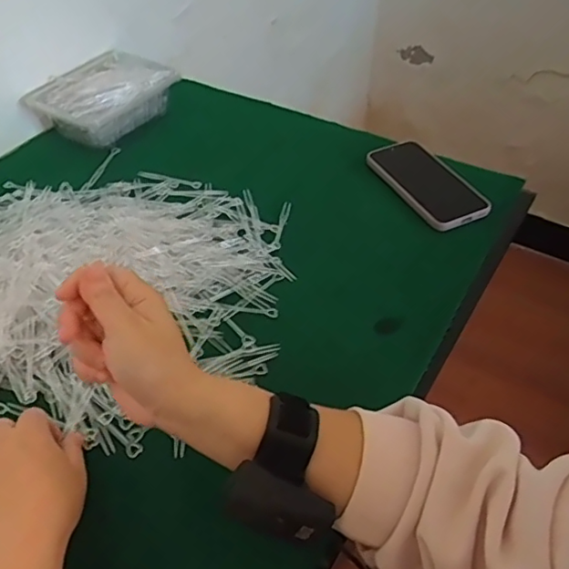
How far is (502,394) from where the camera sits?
1.334 m

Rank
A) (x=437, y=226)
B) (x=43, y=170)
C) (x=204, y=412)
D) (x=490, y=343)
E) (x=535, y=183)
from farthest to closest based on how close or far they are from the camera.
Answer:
(x=535, y=183) → (x=490, y=343) → (x=43, y=170) → (x=437, y=226) → (x=204, y=412)

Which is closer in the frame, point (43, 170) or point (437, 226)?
point (437, 226)

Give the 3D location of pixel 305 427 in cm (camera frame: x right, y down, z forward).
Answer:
(1.4, 9.5, 38.5)

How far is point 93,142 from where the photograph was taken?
2.434ft

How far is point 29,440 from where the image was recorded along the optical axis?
0.393m

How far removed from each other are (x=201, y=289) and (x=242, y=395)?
0.668 feet

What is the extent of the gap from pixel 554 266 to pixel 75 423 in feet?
4.806

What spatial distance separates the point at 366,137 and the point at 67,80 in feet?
1.322

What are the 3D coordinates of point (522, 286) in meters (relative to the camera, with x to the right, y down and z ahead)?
(0.636, 0.006, 1.548)

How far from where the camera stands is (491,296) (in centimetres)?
153.4

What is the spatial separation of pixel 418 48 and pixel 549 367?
2.924ft

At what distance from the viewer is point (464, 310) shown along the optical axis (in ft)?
1.809

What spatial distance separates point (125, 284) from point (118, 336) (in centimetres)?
4.1

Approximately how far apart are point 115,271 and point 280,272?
0.760 ft

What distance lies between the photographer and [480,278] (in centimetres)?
55.6

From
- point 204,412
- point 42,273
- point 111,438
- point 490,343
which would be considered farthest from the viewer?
point 490,343

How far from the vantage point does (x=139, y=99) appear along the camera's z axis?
2.471 ft

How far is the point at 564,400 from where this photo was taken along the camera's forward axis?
129.7cm

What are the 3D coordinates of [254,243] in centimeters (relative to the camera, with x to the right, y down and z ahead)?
(-3.2, -4.4, 62.2)

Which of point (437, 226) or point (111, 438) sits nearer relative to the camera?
point (111, 438)

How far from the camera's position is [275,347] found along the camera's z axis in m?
0.530

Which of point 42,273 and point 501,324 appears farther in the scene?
point 501,324
